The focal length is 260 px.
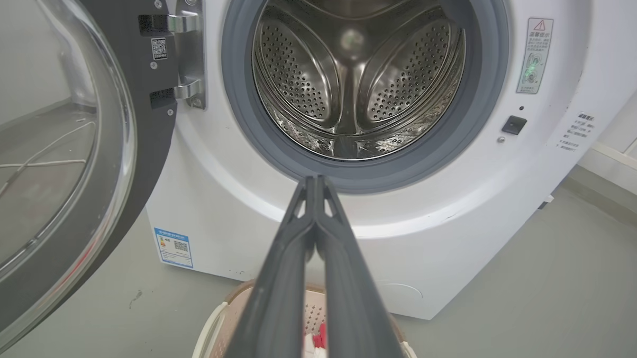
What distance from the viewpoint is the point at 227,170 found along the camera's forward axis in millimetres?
419

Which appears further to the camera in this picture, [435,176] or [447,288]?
[447,288]

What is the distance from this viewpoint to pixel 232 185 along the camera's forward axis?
424mm

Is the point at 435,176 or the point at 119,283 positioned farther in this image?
the point at 119,283

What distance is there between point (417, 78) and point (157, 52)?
62.7cm

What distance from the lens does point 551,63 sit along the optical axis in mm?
278

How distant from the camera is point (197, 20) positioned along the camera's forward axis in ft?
0.95

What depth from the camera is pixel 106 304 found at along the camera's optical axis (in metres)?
0.51

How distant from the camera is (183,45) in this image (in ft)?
1.00

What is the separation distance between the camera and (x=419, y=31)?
2.055 ft

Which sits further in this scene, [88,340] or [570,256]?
[570,256]

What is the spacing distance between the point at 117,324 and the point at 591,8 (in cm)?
82.4

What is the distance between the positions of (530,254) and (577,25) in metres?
0.88

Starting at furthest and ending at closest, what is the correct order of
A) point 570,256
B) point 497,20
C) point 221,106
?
1. point 570,256
2. point 221,106
3. point 497,20

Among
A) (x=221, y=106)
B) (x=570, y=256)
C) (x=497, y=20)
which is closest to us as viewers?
(x=497, y=20)

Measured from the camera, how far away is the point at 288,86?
73.6cm

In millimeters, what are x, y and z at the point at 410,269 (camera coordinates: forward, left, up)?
(487, -171, -170)

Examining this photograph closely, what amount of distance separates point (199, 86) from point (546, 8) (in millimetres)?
408

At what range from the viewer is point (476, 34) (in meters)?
0.28

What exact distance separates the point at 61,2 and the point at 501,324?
0.93 meters

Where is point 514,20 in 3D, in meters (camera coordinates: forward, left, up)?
(0.260, -0.209, 0.170)

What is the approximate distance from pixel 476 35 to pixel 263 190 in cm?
36.3

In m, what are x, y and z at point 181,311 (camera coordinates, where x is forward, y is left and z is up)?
(0.525, 0.274, -0.267)
